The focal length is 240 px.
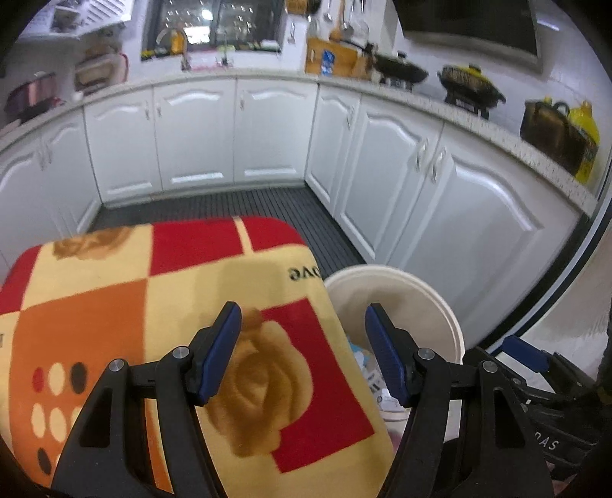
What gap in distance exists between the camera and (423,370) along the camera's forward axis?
0.067 meters

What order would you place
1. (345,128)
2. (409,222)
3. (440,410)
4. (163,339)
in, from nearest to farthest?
(440,410)
(163,339)
(409,222)
(345,128)

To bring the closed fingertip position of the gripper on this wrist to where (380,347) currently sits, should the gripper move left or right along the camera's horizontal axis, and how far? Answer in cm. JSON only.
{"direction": "right", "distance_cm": 3.5}

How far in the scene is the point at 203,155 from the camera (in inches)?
46.47

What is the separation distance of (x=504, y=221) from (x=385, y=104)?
0.571 m

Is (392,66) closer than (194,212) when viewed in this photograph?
Yes

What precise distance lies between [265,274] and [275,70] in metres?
1.203

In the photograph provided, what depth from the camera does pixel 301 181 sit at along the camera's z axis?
1.521m

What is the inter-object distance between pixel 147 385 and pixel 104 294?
23.1 cm

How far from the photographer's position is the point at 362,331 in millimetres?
490

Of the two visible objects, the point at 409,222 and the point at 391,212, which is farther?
the point at 391,212

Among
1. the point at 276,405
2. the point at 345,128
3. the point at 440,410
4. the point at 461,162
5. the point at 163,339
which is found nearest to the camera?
the point at 440,410

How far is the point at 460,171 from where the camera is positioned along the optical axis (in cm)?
48.8

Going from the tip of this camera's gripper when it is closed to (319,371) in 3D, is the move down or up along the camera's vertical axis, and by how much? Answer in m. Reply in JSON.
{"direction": "down", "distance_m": 0.074}

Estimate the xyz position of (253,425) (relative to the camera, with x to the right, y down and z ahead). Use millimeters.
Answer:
(-39, 139, 145)

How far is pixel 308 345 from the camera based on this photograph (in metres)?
0.210

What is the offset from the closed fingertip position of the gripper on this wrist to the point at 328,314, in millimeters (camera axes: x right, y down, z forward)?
(27, 33, 111)

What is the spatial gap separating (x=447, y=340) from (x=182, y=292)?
40.3 cm

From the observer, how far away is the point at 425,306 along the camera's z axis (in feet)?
1.248

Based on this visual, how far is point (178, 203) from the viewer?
124.3cm

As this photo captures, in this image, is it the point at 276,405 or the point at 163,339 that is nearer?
the point at 276,405

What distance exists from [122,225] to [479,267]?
5.159 feet

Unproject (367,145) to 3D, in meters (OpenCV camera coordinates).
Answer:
(0.259, -0.415, 0.848)

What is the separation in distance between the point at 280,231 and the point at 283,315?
0.140 meters

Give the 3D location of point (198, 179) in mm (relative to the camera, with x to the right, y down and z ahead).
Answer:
(-621, -419, 1266)

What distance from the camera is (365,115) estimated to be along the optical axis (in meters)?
0.809

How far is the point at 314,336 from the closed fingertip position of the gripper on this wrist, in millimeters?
101
